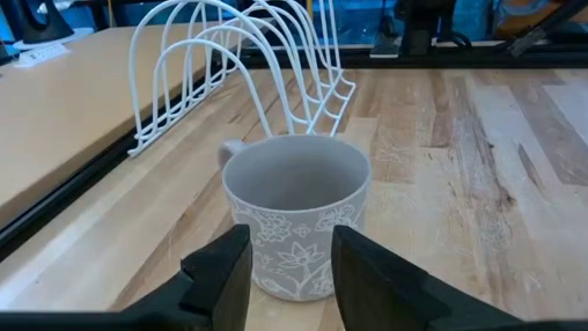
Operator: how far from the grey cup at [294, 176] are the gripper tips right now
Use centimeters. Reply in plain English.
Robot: Distance from the claw tips to the grey cup at [294, 176] is estimated at 18.9 cm.
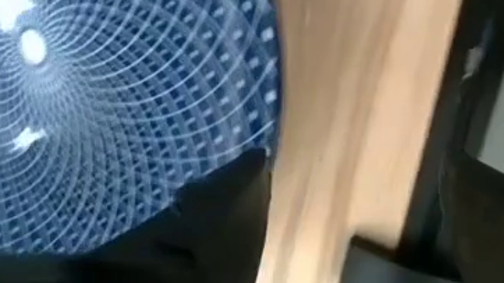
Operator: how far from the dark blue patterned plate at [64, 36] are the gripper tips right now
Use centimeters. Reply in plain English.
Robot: Distance from the claw tips to the dark blue patterned plate at [64, 36] is estimated at 14.2 cm.
